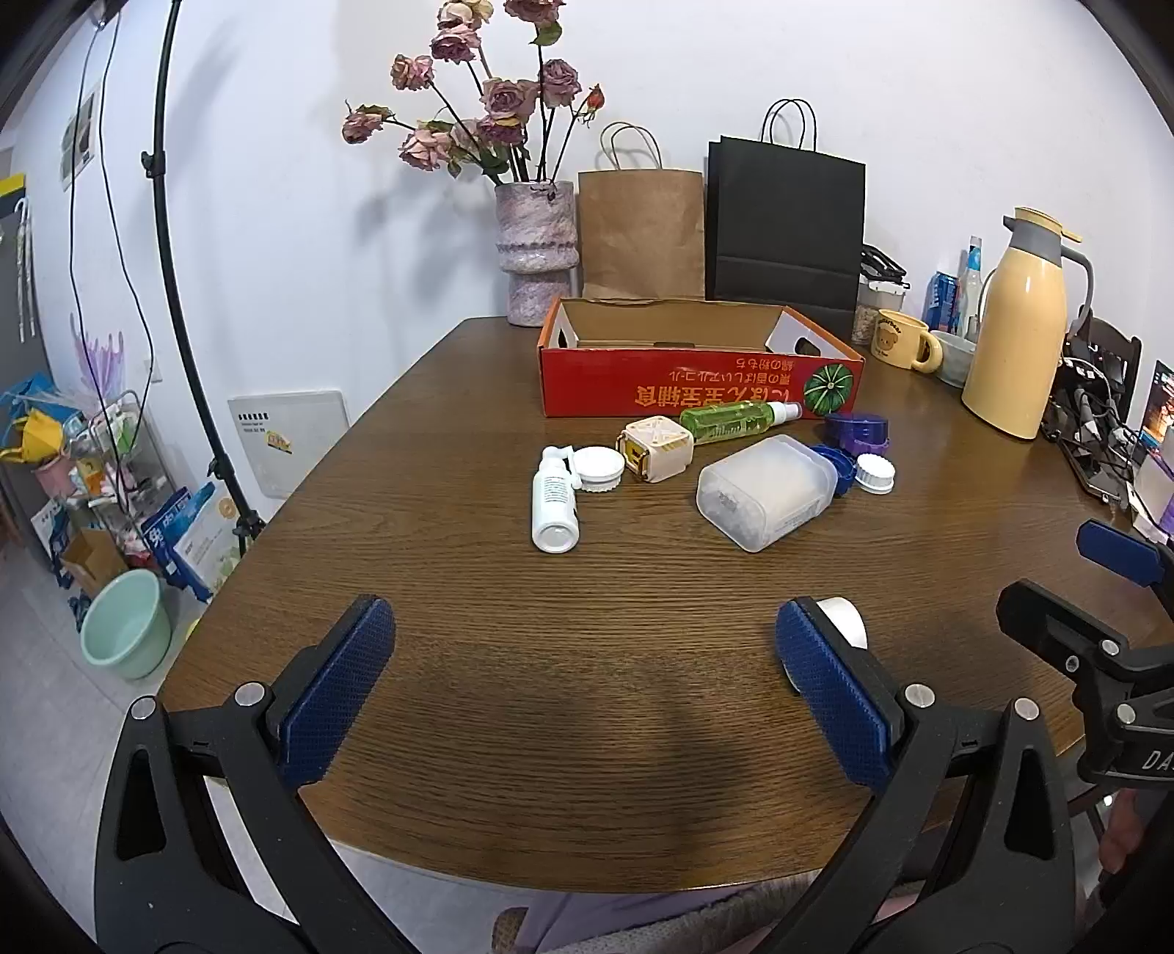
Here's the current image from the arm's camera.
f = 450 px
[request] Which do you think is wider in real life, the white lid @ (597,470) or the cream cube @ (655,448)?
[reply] cream cube
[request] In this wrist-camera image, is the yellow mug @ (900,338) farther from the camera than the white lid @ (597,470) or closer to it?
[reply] farther
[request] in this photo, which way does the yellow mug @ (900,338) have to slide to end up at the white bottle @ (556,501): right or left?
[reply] left
